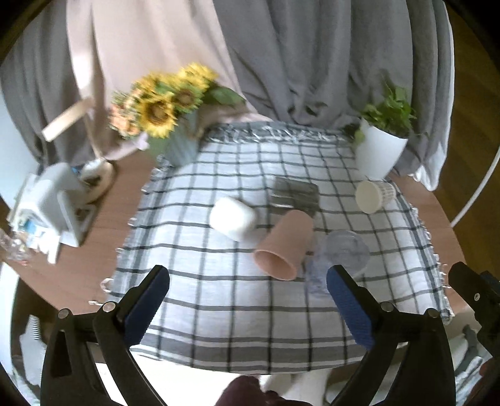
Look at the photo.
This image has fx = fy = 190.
distance from the pink cup located at [280, 254] to the paper cup located at [372, 195] in millimeters?
My estimate is 258 millimetres.

The white plant pot located at [381, 150] is how far from the cloth located at [224, 316] in millimeters?
Roughly 501 millimetres.

Work out how long the pink cup located at [280, 254] is. Answer in millimeters.
around 121 millimetres

Seen from the camera, which is farther off, the paper cup located at [372, 195] or the pink cup located at [280, 254]?
Farther: the paper cup

